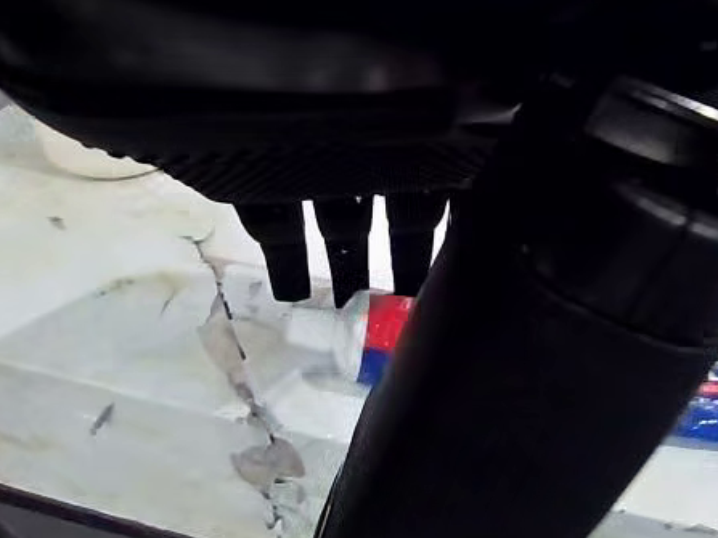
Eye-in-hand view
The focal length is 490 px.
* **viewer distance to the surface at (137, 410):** 19.1 cm
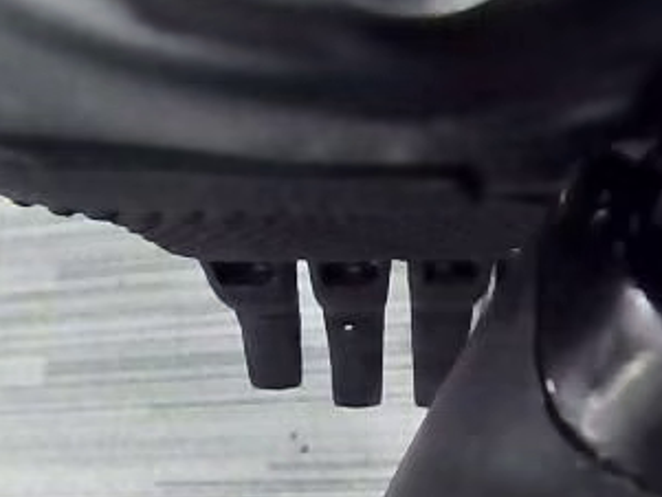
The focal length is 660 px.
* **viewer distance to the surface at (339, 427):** 63.8 cm
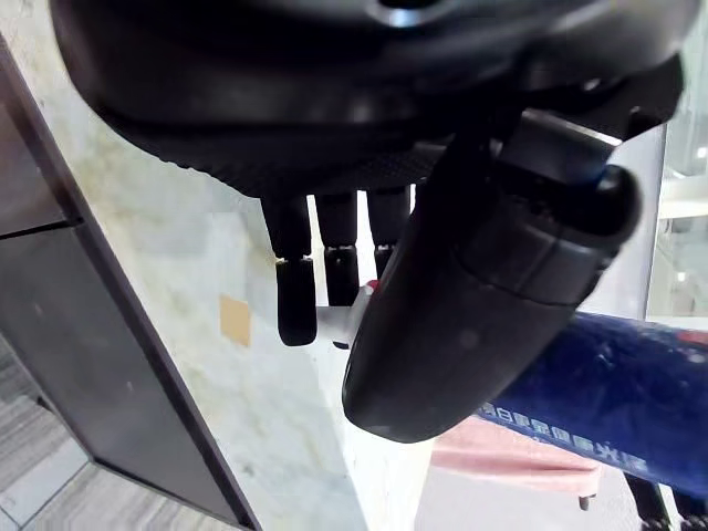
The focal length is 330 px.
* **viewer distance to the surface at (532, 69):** 4.4 cm
